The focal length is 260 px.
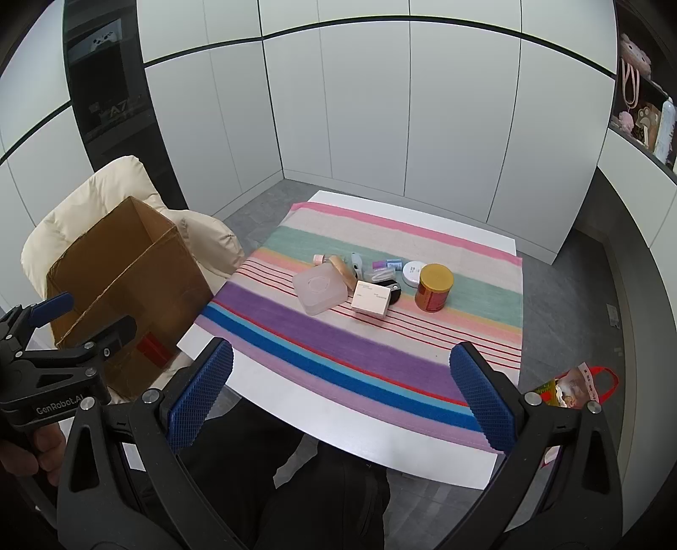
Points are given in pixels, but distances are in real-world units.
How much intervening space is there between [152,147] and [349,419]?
1.310 m

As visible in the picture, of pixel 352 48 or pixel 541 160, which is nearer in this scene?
pixel 541 160

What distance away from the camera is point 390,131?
1.138m

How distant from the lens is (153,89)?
2.428ft

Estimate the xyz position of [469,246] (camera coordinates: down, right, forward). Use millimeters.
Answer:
(-45, 286, 521)

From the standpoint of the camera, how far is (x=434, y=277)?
15.32 inches

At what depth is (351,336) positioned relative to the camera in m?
0.397

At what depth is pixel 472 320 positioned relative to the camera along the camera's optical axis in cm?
39.5

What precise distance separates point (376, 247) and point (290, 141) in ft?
4.283

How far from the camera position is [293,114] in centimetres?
136.2

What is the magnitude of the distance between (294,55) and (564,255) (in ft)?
6.178

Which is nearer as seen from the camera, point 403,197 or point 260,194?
point 403,197

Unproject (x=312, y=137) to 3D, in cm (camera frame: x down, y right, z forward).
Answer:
(-76.9, -15.8, 141.2)

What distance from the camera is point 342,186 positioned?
1.549 metres

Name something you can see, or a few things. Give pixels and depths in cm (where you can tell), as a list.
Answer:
- white table (381, 448): 27.3 cm
- gold lid (433, 288): 37.5 cm
- white round jar (413, 272)
- frosted square container (318, 292): 43.1 cm
- colourful bag (575, 386)
- white box (372, 300): 37.9 cm

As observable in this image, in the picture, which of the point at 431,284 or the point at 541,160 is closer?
the point at 431,284

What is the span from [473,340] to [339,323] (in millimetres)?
222

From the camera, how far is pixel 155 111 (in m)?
0.814
